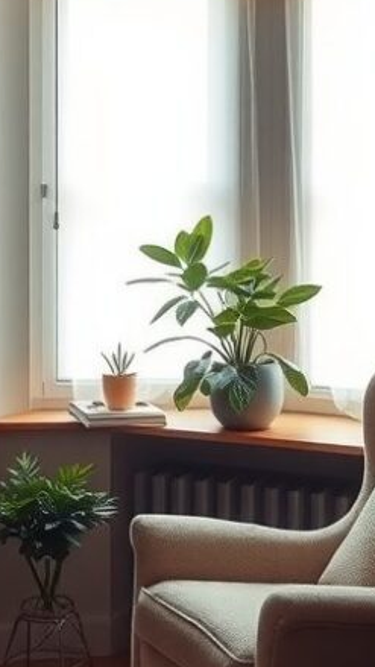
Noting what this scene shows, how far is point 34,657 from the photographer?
432 centimetres

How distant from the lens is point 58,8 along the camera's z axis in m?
4.50

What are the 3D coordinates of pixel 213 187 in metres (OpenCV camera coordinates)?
(0.08, -0.47, 4.56)

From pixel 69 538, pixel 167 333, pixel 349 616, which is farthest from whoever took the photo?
pixel 167 333

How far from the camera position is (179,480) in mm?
4316

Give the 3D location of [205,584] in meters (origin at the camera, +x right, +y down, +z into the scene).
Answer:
(0.04, 0.58, 3.30)

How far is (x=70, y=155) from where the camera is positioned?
4.54 m

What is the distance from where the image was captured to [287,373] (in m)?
4.14

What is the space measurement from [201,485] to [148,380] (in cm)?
44

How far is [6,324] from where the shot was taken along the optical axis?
14.4 ft

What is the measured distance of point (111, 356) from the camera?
4499mm

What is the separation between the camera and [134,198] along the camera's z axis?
15.0 feet

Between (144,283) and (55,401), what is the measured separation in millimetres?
478

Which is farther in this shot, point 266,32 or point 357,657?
point 266,32

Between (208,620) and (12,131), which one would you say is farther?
(12,131)

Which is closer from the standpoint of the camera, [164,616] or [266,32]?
[164,616]

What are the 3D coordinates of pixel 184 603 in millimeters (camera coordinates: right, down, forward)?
(-8, 595, 3155)

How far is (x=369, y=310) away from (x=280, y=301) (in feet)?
1.11

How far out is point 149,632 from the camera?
327cm

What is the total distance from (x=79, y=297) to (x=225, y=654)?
1884 millimetres

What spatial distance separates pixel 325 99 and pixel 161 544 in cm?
167

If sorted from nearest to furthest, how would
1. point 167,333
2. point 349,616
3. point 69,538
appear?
1. point 349,616
2. point 69,538
3. point 167,333

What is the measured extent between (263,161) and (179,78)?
0.39m
